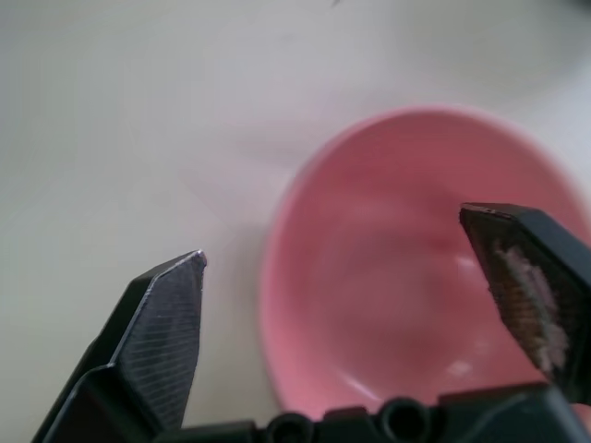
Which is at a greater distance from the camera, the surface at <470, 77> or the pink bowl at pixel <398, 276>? surface at <470, 77>
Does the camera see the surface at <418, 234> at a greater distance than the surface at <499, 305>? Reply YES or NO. YES
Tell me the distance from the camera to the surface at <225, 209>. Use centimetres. 15.5
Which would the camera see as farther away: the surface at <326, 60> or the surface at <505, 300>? surface at <326, 60>
